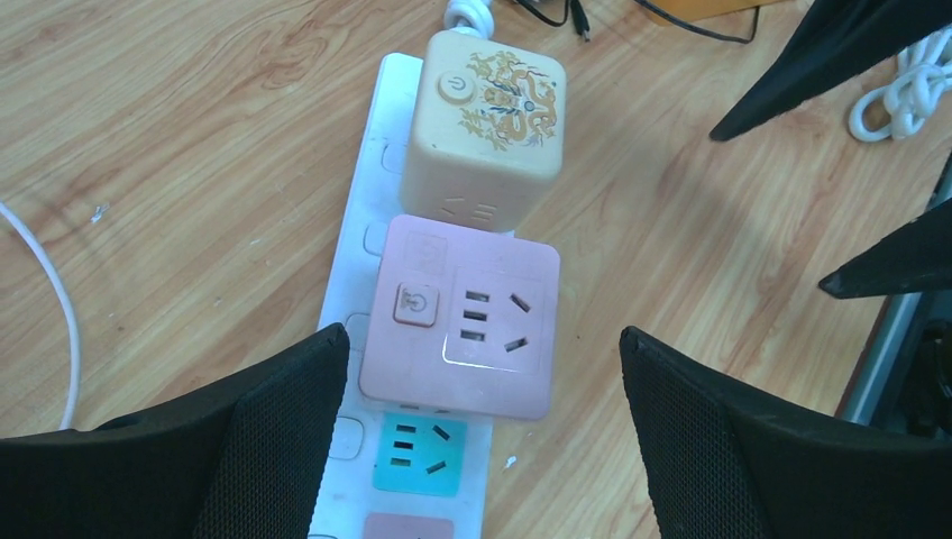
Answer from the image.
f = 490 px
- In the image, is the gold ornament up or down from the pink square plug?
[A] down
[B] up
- B
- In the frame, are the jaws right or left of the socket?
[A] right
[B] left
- A
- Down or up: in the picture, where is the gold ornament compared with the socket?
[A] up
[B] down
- A
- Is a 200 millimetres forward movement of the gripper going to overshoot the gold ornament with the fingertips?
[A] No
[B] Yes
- B
